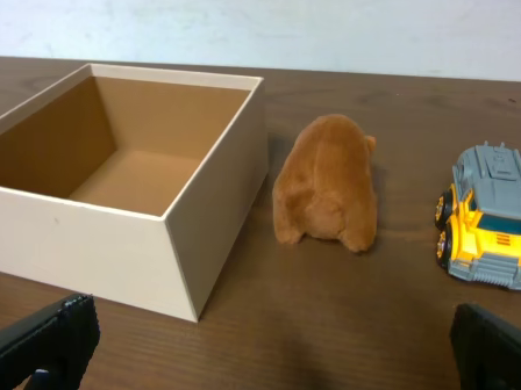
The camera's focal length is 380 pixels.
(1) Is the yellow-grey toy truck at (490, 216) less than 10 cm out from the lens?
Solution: No.
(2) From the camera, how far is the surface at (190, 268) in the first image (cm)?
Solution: 23.6
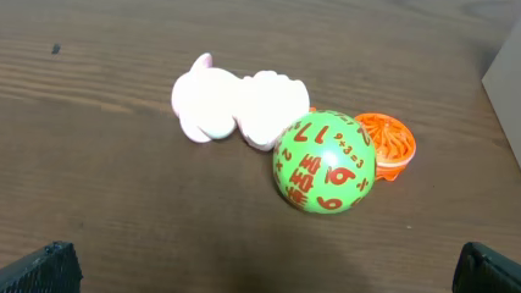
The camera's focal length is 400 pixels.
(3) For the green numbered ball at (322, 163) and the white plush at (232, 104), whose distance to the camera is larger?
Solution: white plush
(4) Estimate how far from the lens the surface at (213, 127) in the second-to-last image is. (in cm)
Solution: 37.7
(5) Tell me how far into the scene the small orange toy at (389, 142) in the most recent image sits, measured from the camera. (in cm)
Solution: 28.6
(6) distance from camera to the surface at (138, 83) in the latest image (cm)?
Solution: 34.4
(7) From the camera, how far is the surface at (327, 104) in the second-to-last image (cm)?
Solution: 50.8
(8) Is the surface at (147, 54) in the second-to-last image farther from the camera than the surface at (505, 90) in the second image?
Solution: Yes.
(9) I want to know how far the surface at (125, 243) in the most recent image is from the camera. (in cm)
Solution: 24.5
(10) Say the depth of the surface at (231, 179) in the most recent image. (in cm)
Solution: 28.5
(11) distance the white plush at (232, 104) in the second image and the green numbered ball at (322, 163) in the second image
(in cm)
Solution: 8.8
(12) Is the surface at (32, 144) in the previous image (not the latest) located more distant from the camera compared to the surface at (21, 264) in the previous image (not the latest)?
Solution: Yes.
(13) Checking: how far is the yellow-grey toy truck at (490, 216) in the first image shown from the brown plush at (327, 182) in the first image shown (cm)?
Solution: 10.9
